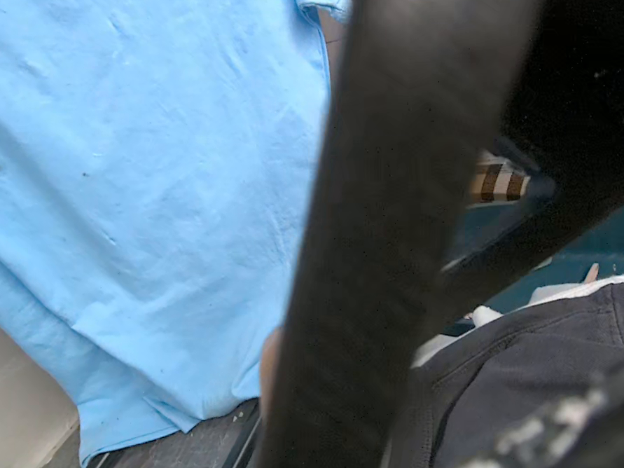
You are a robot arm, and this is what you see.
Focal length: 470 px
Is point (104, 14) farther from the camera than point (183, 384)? no
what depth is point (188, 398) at 47.9 cm
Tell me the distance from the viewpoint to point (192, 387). 48.0 cm
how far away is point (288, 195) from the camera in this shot 47.3 cm
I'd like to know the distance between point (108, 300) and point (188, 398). 12.0 cm
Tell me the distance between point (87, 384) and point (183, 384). 10.7 cm
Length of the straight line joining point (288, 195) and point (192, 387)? 20.7 cm
